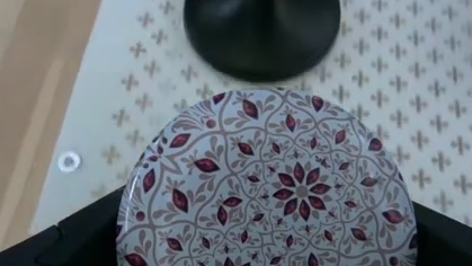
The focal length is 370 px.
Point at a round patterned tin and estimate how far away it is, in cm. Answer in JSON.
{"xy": [267, 228], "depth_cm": 7.1}
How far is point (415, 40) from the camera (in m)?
0.17
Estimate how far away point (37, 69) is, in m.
0.34
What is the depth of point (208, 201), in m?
0.07
